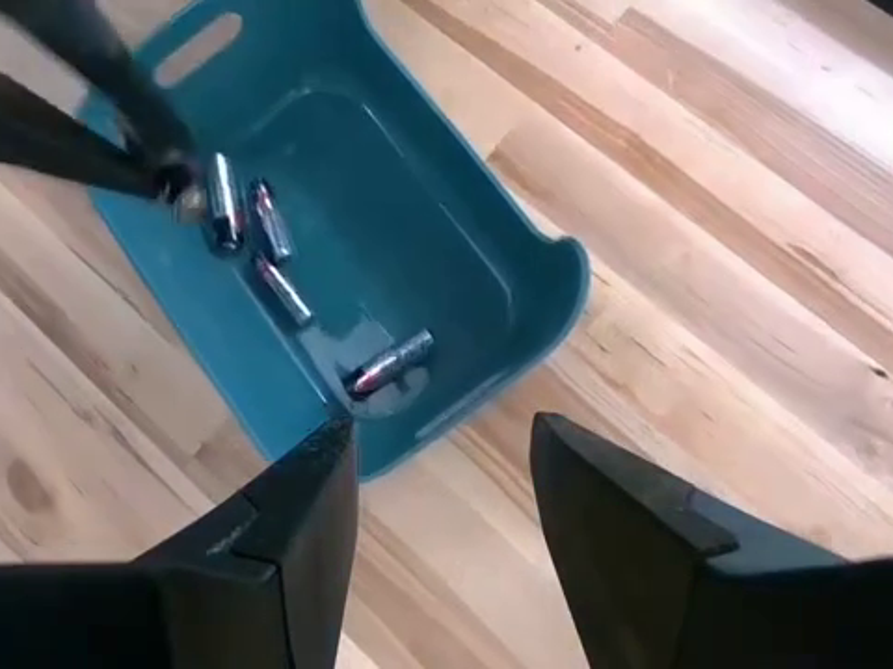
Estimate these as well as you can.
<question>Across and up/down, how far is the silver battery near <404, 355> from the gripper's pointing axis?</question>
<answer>left by 0.3 inches, down by 2.4 inches</answer>
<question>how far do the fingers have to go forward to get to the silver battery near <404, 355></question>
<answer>approx. 7.4 inches</answer>
